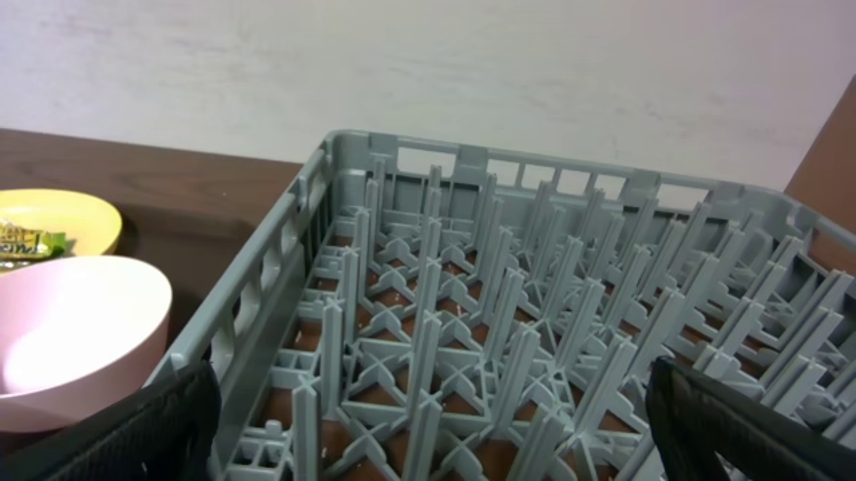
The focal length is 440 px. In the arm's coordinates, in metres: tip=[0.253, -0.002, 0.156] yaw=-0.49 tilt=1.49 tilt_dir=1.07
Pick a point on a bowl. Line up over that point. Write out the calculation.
Bowl: pixel (84, 305)
Going straight down, the gripper lands: below the picture
Gap right in the picture ≈ -0.220 m
Gap up in the picture ≈ 0.166 m
Picture right, in the arm's axes = (cos(yaw), sin(yaw)) = (cos(-0.49), sin(-0.49)) = (0.882, -0.471)
Picture up, in the arm's axes = (-sin(yaw), cos(yaw)) = (0.471, 0.882)
Move = gap right * picture right + gap up * picture up = -0.220 * (0.882, -0.471) + 0.166 * (0.471, 0.882) = (-0.116, 0.250) m
Target = tip + move = (0.253, -0.002) + (-0.116, 0.250) = (0.137, 0.248) m
Distance to move = sqrt((-0.116)^2 + 0.250^2) = 0.276 m
Lined up before moving (within 0.02 m)? 0.276 >= 0.02, so no
